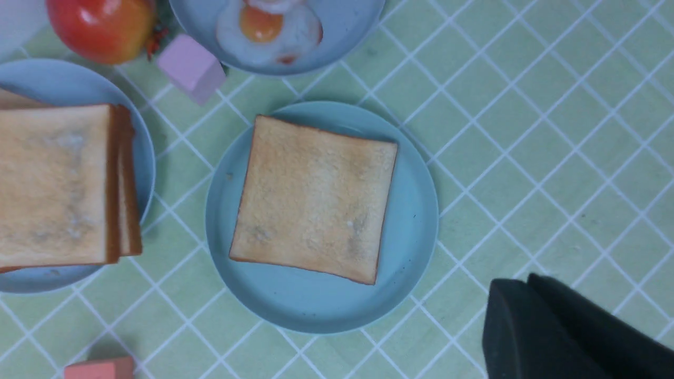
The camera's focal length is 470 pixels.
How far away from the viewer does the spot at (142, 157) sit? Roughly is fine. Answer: It's roughly 40 cm from the lens.
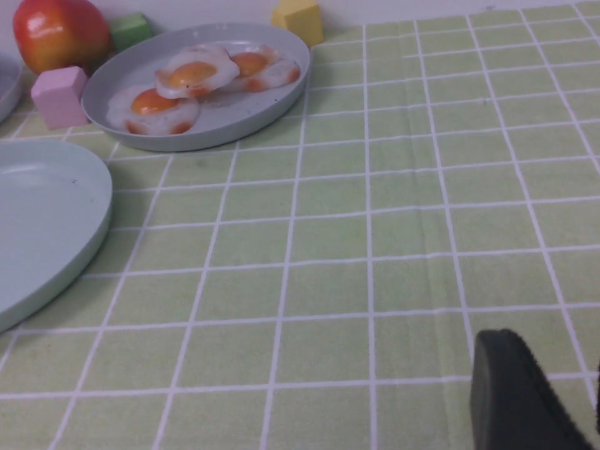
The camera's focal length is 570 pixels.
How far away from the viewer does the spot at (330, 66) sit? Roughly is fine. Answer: It's roughly 51 cm from the lens.
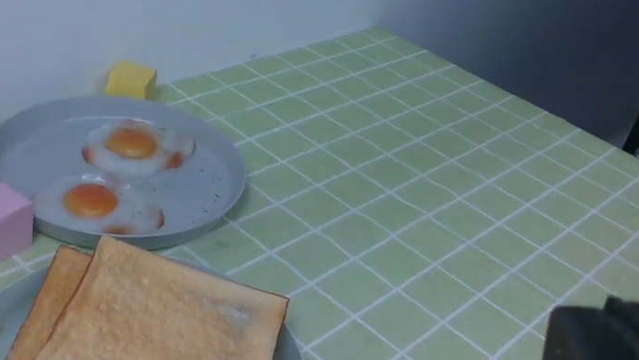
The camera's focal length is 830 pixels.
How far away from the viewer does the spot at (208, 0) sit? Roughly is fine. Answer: It's roughly 78 cm from the lens.
